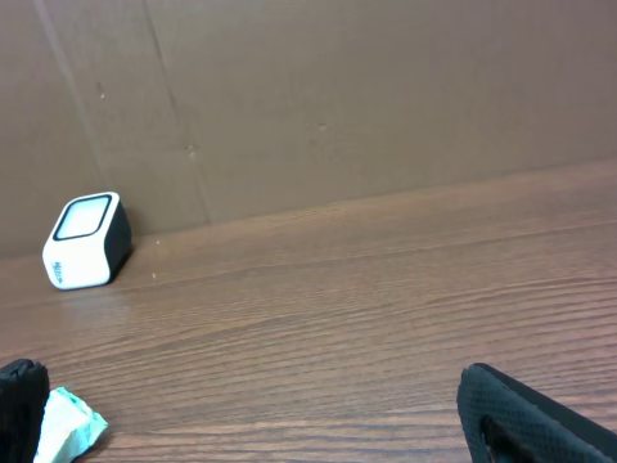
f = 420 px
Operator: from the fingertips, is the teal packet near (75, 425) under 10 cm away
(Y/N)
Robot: N
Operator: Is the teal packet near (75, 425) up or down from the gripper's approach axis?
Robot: down
